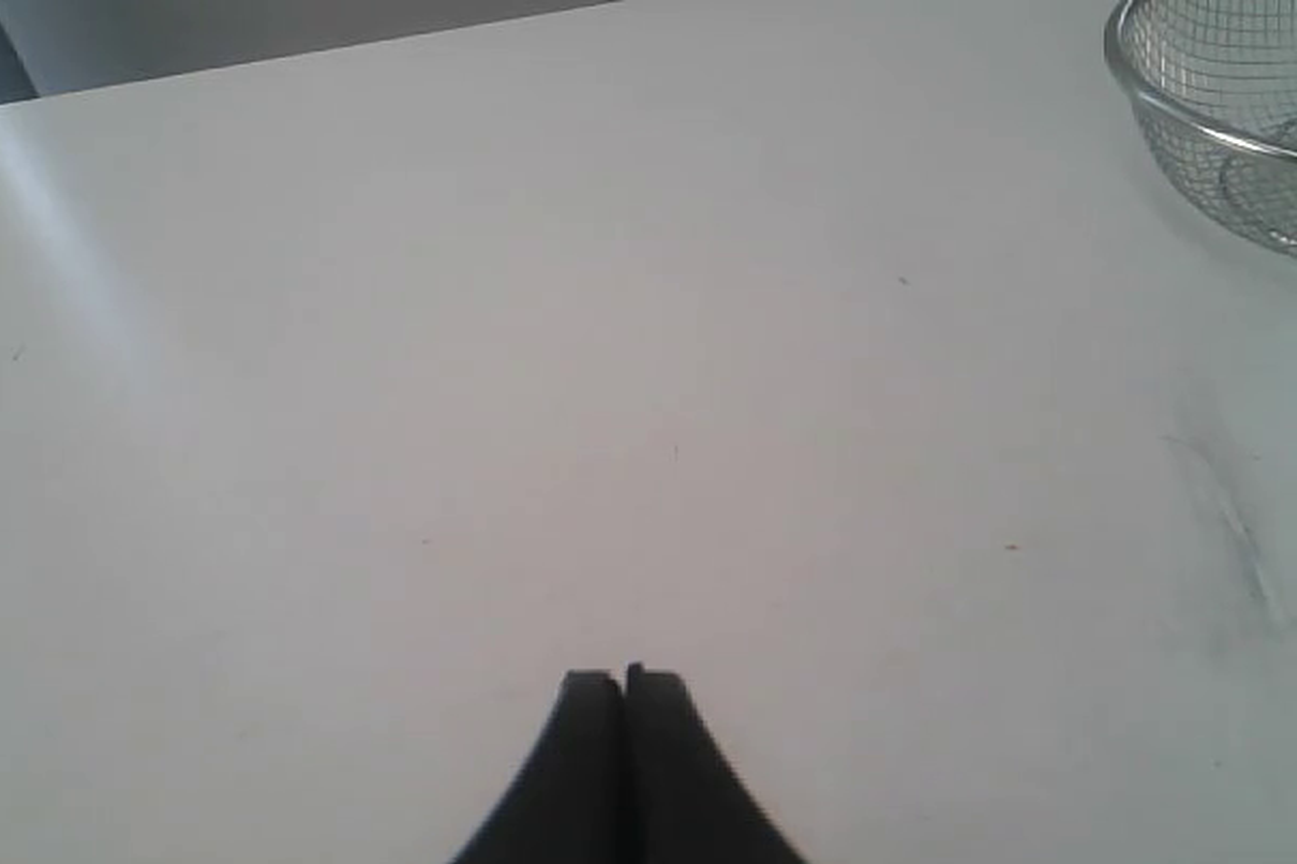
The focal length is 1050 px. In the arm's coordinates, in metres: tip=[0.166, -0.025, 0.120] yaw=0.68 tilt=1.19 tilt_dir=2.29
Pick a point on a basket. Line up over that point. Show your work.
Basket: pixel (1203, 69)
Going straight down, the gripper lands: below the image
Error right in the image ~ 0.226 m
Error up in the image ~ 0.353 m
Image right, in the arm's axes = (cos(yaw), sin(yaw)) = (cos(0.68), sin(0.68)) = (0.778, 0.629)
Image up, in the arm's axes = (-sin(yaw), cos(yaw)) = (-0.629, 0.778)
Move = error right * image right + error up * image up = 0.226 * (0.778, 0.629) + 0.353 * (-0.629, 0.778) = (-0.046, 0.417) m
New position = tip + move = (0.166, -0.025) + (-0.046, 0.417) = (0.120, 0.392) m
Distance to move = sqrt((-0.046)**2 + 0.417**2) = 0.420 m
Lined up before moving (within 0.02 m)? 0.420 >= 0.02, so no
